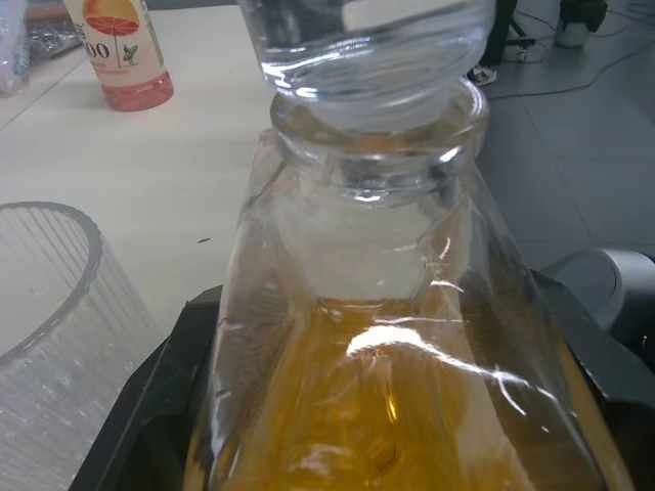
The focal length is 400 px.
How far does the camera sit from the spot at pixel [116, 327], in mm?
104 mm

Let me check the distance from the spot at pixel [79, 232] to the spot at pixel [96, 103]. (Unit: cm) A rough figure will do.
33 cm

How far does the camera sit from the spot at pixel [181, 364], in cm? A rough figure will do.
6 cm

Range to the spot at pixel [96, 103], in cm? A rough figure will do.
38 cm

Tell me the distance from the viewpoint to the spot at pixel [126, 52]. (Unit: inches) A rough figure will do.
13 in

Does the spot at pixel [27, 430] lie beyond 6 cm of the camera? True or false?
true

